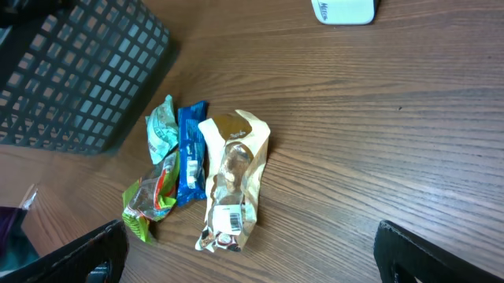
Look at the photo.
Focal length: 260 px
Between the barcode at (235, 220) and the blue packet at (191, 114), the closer to the fingers is the barcode.
The distance from the fingertips to the green packet at (150, 196) is 37 centimetres.
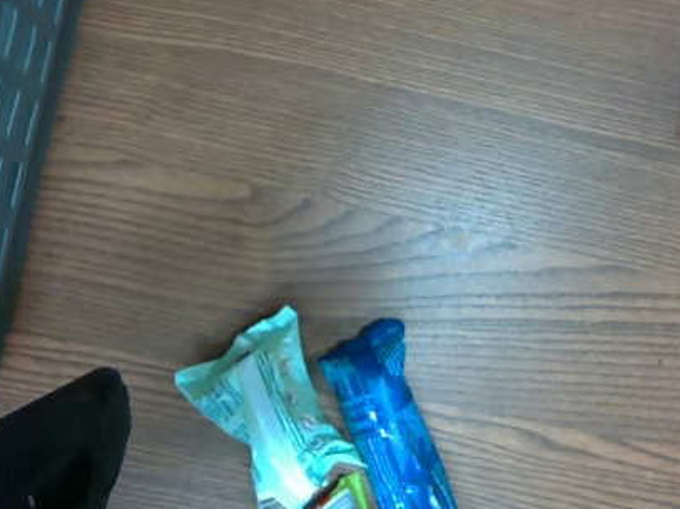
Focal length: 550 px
The distance from the fingertips to the blue snack packet at (361, 366) is 25 centimetres.
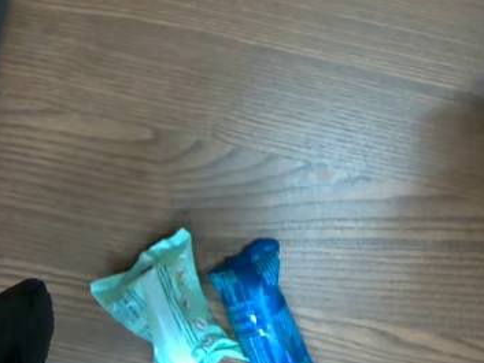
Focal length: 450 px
The distance from the fingertips to the blue snack packet at (243, 278) is 25 centimetres.
